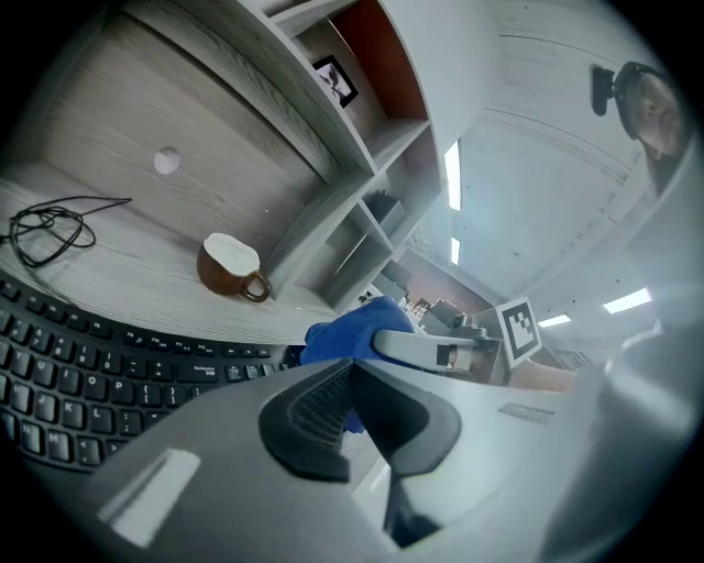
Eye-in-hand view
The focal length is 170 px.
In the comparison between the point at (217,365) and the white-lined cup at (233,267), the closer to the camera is the point at (217,365).
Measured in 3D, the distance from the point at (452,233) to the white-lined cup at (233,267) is one hundred sixty-nine inches.
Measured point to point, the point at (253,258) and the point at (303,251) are four inches apart.
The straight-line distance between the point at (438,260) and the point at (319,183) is two hundred twelve inches.
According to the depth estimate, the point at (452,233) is one hundred thirty-seven inches from the camera.
